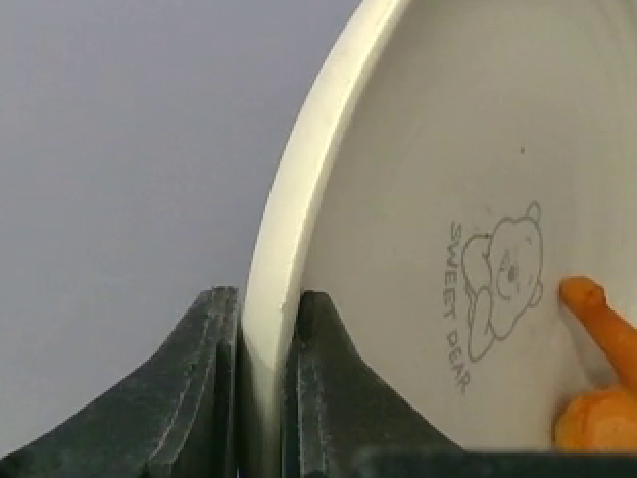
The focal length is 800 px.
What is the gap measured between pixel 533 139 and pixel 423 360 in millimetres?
64

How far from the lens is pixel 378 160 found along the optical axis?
0.518 feet

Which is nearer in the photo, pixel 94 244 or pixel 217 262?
pixel 94 244

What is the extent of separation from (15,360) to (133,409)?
0.981 feet

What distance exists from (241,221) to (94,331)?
0.305 feet

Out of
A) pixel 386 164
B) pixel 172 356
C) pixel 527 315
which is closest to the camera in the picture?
pixel 172 356

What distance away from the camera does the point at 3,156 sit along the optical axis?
12.69 inches

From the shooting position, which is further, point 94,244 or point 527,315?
point 94,244

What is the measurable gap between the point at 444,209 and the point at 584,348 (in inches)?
3.34

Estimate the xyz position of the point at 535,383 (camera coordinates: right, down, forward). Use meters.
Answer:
(0.059, 0.039, 0.220)

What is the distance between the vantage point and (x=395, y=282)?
0.170m

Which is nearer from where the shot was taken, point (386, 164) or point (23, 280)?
point (386, 164)

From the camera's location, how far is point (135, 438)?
7.9 cm

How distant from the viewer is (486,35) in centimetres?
17.7

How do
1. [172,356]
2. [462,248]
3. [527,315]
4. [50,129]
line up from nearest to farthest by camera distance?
1. [172,356]
2. [462,248]
3. [527,315]
4. [50,129]

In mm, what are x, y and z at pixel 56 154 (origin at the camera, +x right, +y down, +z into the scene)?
(-112, -36, 337)

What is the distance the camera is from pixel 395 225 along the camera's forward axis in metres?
0.167

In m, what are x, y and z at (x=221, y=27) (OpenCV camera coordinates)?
(-0.045, -0.098, 0.368)

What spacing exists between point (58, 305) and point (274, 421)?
0.990 ft

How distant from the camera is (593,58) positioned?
20.8cm

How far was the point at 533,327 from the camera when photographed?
217mm

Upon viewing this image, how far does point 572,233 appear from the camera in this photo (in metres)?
0.223

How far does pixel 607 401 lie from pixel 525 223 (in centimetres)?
6.1
